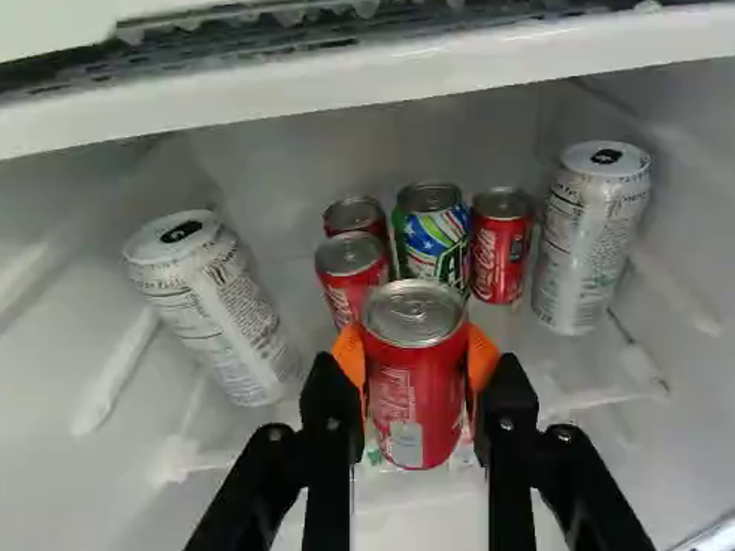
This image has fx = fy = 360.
**What's the camera depth reading for the tall white can seen at column 223, row 309 in centimeters? Roughly is fine. Answer in a sentence.**
Relative to the camera, the tall white can seen at column 223, row 309 sits at a depth of 23 cm.

**Distance between the tall white can seen at column 223, row 309 and the red can seen at column 414, row 426 please
In centimeters, please. Roughly is fine. Answer in a sentence.**
From the tall white can seen at column 223, row 309 to the red can seen at column 414, row 426 it is 14 cm.

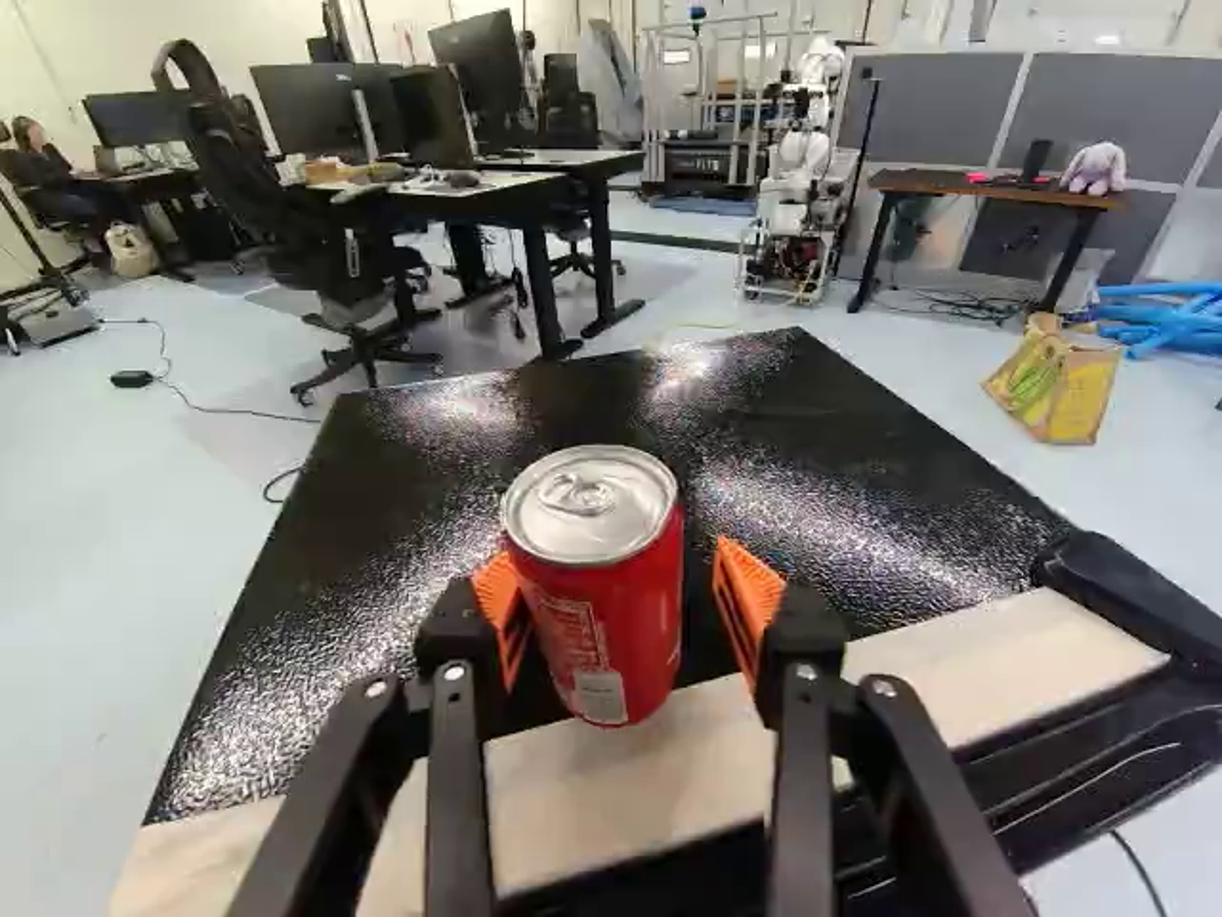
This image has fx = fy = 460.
**What's the camera depth reading for the red can in centimeters? Roughly is fine. Answer in a sentence.**
Relative to the camera, the red can sits at a depth of 15 cm.

**Distance between the red can and the pale strip please
In centimeters, please. Roughly is fine. Answer in a sentence.**
From the red can to the pale strip it is 16 cm.

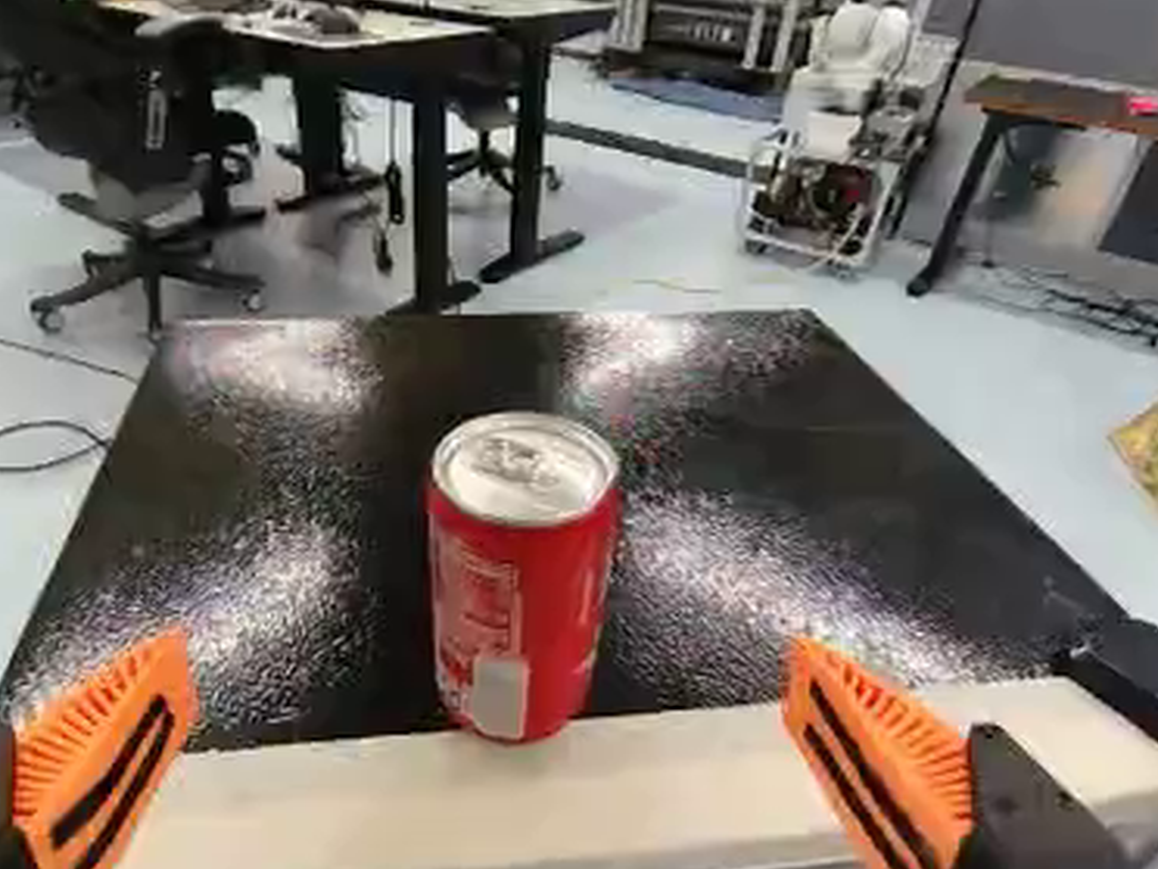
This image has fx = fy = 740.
**What's the camera depth reading for the red drink can in centimeters? Roughly is fine. Answer in a sentence.**
Relative to the camera, the red drink can sits at a depth of 22 cm.

